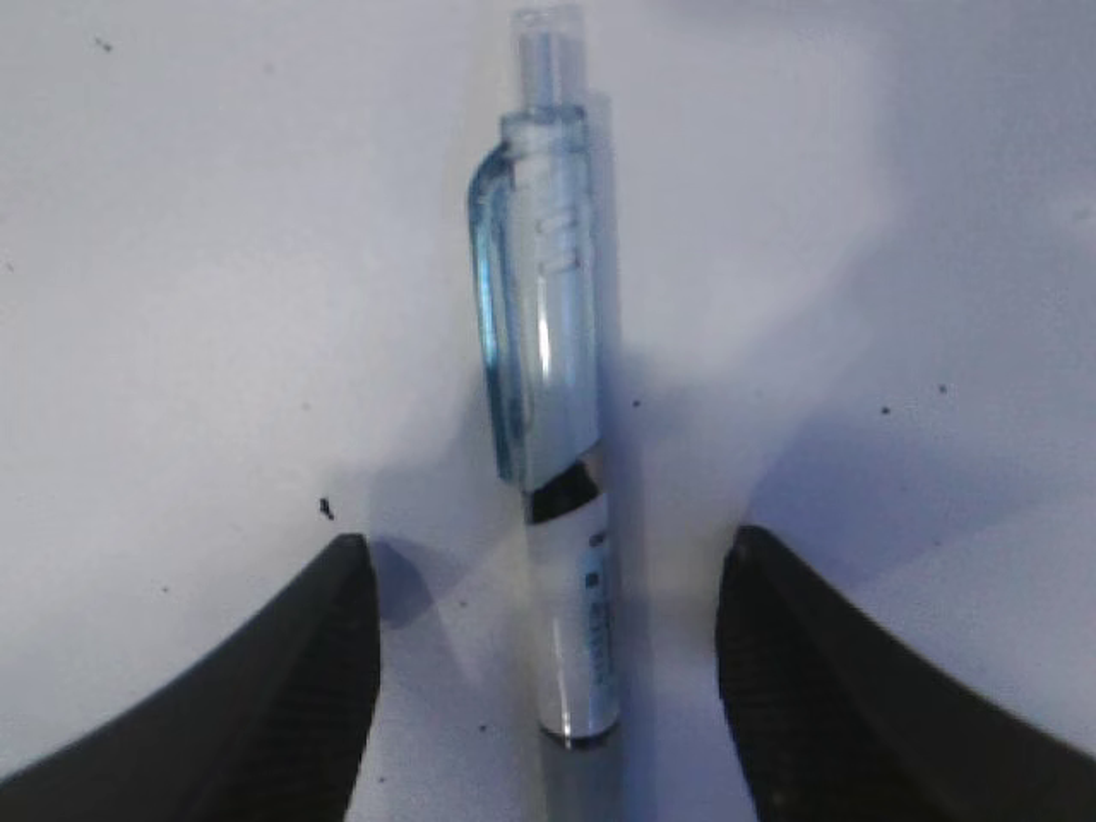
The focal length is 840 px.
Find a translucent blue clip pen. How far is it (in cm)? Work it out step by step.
Location: (552, 394)
Opposite edges: (483, 376), (598, 371)
Size in the image = √((598 - 483)² + (376 - 371)²) = 115 px
Physical size ≈ 1.5 cm
Depth = focal length × physical size / size in the image = 840 × 1.5 / 115 = 11.0 cm
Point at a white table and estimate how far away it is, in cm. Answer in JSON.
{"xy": [208, 257], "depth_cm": 11.7}
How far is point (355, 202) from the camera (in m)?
0.11
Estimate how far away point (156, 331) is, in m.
0.12
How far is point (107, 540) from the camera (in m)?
0.13
